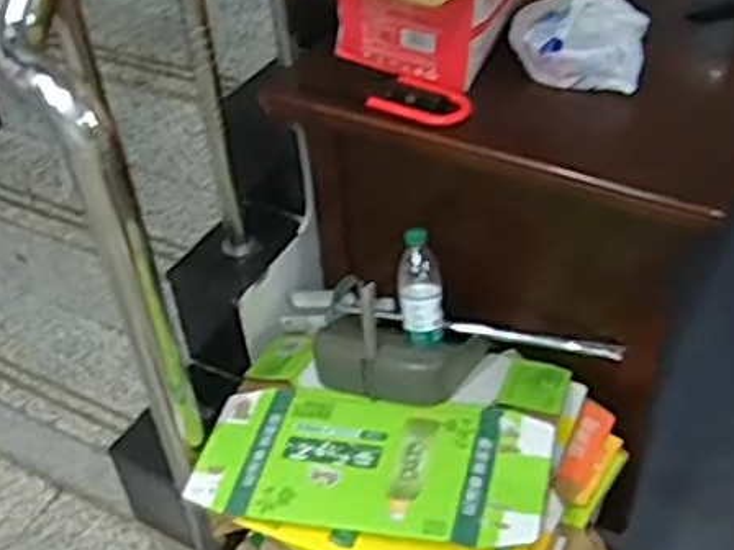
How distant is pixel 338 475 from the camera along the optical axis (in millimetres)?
1306

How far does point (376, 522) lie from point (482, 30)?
27.73 inches

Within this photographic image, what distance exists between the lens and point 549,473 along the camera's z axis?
1276 mm

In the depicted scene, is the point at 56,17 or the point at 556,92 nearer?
the point at 56,17

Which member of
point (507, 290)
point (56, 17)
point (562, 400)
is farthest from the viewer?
point (507, 290)

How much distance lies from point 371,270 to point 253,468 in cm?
41.2

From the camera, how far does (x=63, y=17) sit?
111.6 cm

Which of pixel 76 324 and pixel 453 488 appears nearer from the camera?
pixel 453 488

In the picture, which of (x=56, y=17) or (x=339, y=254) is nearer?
(x=56, y=17)

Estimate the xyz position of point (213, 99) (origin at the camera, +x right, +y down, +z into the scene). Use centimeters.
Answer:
(-23.8, -27.6, 143.5)

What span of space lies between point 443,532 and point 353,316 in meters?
0.376

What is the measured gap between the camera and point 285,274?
5.559 ft

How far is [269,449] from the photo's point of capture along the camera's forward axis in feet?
4.501

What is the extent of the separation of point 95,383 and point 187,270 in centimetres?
27.2

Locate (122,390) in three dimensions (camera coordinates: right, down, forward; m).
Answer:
(-0.449, 0.211, 1.716)

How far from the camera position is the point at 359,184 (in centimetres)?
148.2

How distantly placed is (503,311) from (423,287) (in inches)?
7.81

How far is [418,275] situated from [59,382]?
75.4 cm

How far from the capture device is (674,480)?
174.1 cm

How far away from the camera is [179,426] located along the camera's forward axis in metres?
1.387

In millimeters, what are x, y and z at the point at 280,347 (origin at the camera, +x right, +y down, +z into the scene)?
(-148, 126, 1611)

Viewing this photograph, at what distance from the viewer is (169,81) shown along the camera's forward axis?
165.4 centimetres

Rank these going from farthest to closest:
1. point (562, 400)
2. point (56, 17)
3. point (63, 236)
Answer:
point (63, 236), point (562, 400), point (56, 17)
